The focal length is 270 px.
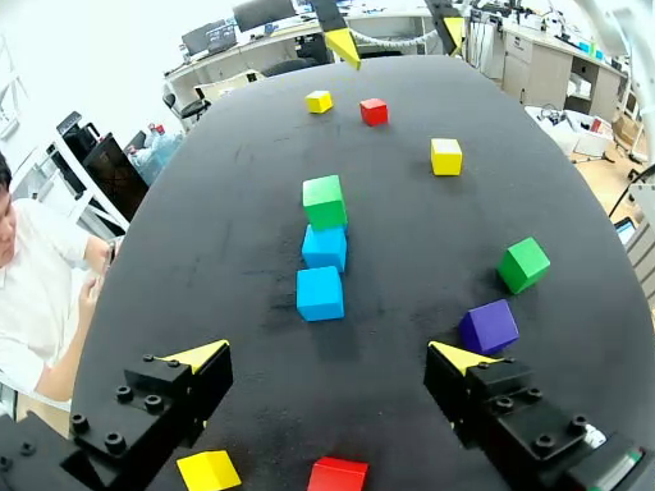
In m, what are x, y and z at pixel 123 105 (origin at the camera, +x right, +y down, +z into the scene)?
(-1.795, -1.239, 1.620)

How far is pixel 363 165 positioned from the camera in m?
0.310

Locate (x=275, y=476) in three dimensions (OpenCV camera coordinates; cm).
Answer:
(-3.7, 16.3, 13.6)

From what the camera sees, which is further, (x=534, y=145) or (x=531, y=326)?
(x=534, y=145)

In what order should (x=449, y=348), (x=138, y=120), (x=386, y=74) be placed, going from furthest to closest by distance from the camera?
(x=138, y=120), (x=386, y=74), (x=449, y=348)

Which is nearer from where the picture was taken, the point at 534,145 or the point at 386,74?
the point at 534,145

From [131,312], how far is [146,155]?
6.138ft

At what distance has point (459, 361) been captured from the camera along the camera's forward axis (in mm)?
81

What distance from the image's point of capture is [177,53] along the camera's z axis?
2021 mm

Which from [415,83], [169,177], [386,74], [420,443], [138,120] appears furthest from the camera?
[138,120]

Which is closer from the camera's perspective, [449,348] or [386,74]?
[449,348]

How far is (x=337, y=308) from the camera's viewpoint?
19.0cm

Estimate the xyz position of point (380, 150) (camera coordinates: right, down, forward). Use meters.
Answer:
(0.067, -0.121, 0.323)

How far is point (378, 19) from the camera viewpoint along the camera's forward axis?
1925 mm

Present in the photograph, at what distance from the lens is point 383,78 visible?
483 millimetres

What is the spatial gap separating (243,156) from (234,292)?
23.5 cm

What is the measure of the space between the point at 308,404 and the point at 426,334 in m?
0.100

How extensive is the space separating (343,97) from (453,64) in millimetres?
339

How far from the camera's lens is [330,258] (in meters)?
0.213

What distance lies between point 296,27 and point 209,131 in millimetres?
2081

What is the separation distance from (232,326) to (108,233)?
1.980 metres

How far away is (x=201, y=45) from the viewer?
1.964 m

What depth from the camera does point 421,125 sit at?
344 millimetres
